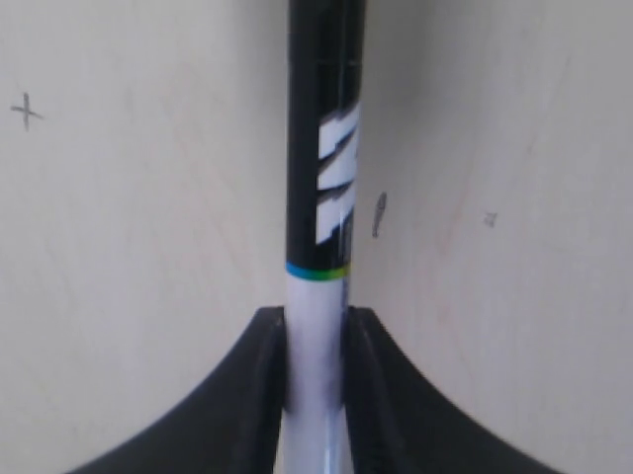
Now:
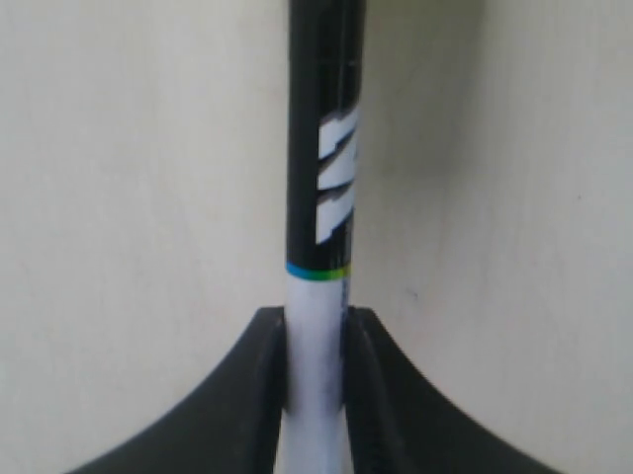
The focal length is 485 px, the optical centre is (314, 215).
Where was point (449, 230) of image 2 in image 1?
out of view
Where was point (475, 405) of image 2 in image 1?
out of view
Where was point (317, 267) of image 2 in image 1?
moved
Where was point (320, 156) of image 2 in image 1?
moved
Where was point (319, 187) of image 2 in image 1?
moved
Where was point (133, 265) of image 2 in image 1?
out of view
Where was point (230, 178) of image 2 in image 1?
out of view
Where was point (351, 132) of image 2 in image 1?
moved
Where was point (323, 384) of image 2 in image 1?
moved
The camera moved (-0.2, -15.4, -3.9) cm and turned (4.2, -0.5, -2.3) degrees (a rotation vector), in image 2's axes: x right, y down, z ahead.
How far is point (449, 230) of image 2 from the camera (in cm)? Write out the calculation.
Match in image 1: out of view, so can't triangulate
Depth ≈ 15.0 cm
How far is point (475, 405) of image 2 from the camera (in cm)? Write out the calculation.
Match in image 1: out of view, so can't triangulate
Depth ≈ 16.1 cm
